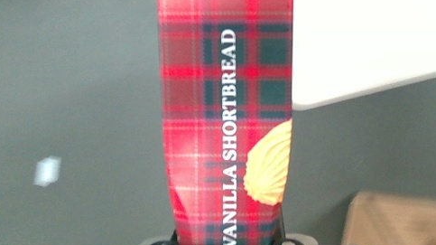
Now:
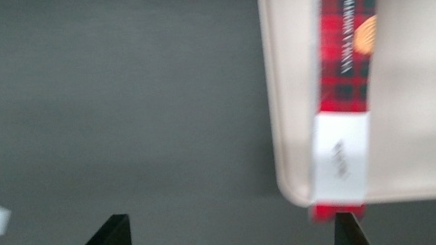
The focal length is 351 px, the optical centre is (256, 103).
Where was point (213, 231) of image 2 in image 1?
hidden
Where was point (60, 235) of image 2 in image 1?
[105, 172]
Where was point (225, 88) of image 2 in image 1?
hidden
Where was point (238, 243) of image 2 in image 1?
hidden
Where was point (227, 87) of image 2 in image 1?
hidden
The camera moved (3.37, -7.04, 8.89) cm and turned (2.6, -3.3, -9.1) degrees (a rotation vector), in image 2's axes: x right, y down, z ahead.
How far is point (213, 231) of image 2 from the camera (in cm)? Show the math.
Match in image 1: hidden, so can't triangulate
Estimated depth ≈ 40.4 cm
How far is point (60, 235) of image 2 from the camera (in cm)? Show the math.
Match in image 1: (105, 172)
Lens distortion: small
Without the rotation = (105, 172) rotated by (-2.6, 3.3, 9.1) degrees = (117, 164)
Shift in y = 164 - 235 = -71 px
Pixels from centre = 164 - 103 = 61 px
Depth = (focal length · move down - pixels from centre · move ahead) / shift = (351 · (-7.04) - 61 · 8.89) / (-71) = (-2471.04 - 542.29) / (-71) = -3013.33 / (-71) = 42.4 cm
